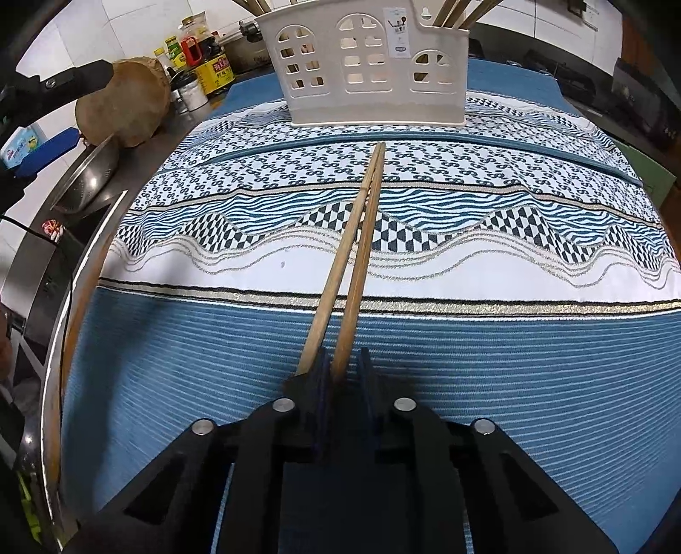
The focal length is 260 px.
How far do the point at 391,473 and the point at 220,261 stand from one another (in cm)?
17.3

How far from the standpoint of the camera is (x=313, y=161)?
0.702 ft

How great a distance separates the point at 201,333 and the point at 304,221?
105 millimetres

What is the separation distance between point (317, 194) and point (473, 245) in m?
0.119

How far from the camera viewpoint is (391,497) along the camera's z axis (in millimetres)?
93

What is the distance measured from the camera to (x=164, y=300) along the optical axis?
6.84 inches

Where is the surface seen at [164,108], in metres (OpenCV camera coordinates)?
(-0.449, -0.466, 0.436)

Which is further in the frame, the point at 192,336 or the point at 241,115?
the point at 241,115

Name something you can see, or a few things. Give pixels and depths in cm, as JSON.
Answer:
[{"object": "white holder", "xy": [375, 73], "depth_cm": 17.6}, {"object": "chopsticks", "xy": [362, 239], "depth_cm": 16.3}, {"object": "cloth-covered bench", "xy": [511, 362], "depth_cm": 11.2}]

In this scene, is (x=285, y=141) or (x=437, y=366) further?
(x=285, y=141)

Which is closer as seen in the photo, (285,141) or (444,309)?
(444,309)

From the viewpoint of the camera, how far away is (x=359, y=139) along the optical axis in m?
0.217

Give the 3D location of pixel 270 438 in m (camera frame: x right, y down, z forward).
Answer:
(-0.019, 0.040, 0.061)

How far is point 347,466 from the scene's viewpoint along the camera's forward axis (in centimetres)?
10.5

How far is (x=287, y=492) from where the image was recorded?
10.1 centimetres

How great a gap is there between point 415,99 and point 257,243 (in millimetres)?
197

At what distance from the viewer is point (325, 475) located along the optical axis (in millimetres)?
103

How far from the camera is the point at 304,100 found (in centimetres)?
22.0
